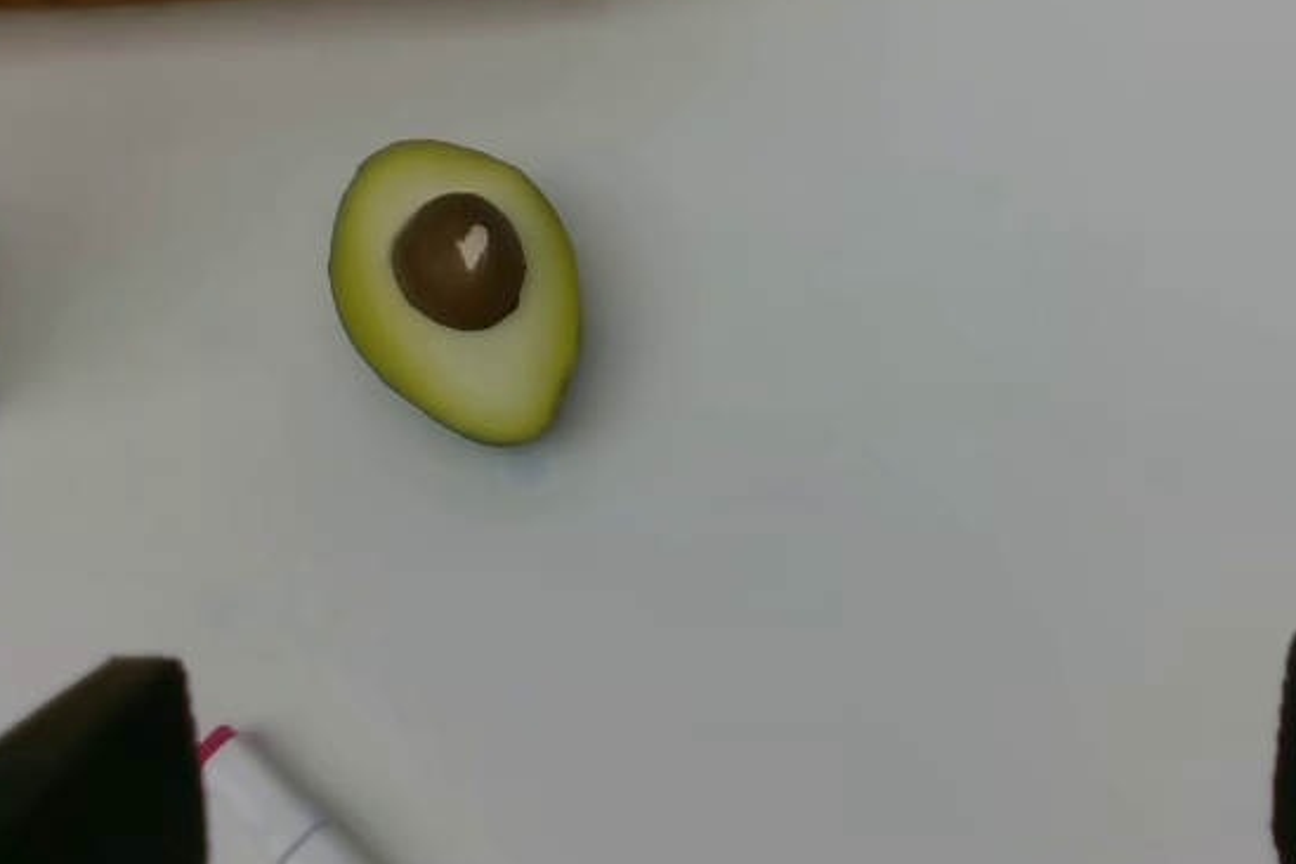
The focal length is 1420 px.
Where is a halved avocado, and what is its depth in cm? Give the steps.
Pixel: (456, 286)
Opposite edges: (336, 224), (579, 346)
Size in pixels = sqrt((579 - 336)**2 + (346 - 224)**2) = 272 px
Real size ~ 7.4 cm
Depth = focal length * real size / size in pixels = 1420 * 7.4 / 272 = 38.6 cm
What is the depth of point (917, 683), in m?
0.363
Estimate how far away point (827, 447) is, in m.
0.393
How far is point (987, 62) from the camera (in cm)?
44.9
